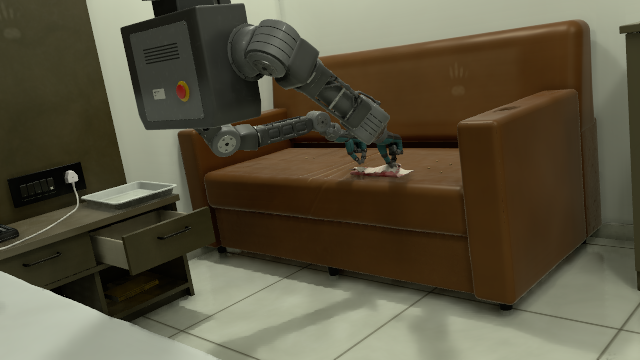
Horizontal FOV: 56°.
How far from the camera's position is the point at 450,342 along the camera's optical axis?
169.9 cm

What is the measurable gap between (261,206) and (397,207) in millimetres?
691

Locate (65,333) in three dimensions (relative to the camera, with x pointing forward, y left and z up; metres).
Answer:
(1.064, 0.454, -0.274)

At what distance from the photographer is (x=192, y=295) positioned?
7.703 feet

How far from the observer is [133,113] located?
2.57m

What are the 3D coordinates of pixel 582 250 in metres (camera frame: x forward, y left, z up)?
(2.204, -0.969, -0.260)

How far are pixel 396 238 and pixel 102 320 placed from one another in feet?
3.71

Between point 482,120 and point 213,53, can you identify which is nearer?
point 213,53

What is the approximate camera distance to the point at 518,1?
2.29 meters

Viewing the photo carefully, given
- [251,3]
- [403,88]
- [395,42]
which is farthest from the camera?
[251,3]

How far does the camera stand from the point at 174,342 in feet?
3.16

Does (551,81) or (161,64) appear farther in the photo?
(551,81)

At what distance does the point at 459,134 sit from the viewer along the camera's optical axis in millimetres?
1710

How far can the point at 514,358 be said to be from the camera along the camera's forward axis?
1.57 meters

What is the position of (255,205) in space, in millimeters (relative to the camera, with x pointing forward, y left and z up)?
(2451, 265, -105)

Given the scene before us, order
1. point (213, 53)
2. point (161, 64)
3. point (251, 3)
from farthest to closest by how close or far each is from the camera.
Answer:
point (251, 3) → point (161, 64) → point (213, 53)

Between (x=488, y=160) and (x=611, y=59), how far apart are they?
31.84 inches

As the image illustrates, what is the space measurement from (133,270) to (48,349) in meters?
0.90

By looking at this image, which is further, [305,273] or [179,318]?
[305,273]

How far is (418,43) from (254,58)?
1.35 m

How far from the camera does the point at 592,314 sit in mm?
1732

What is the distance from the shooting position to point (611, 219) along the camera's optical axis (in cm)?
225.8

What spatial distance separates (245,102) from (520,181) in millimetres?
858
